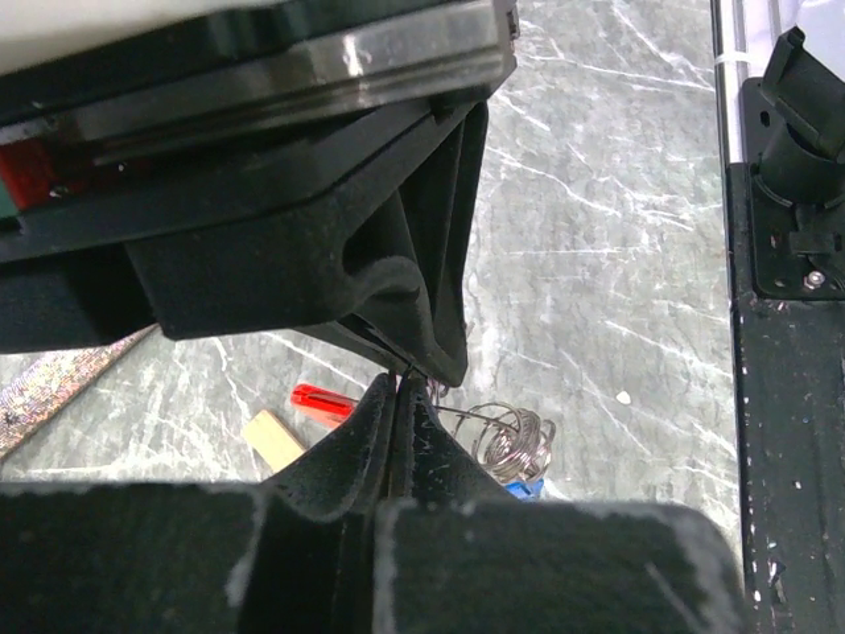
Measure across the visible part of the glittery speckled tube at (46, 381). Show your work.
Physical size ≈ 3.9 cm
Opposite edges: (33, 365), (65, 403)
Size in the image = √((65 - 33)² + (403 - 365)²) = 50 px
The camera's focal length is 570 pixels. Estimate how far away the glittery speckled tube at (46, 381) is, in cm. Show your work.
Distance from the camera = focal length × physical size / size in the image = 570 × 3.9 / 50 = 44.5 cm
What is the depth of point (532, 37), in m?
0.542
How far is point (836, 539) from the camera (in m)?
0.343
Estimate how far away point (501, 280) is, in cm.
45.0
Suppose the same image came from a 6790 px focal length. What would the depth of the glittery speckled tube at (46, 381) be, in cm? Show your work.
Distance from the camera = focal length × physical size / size in the image = 6790 × 3.9 / 50 = 529.6 cm
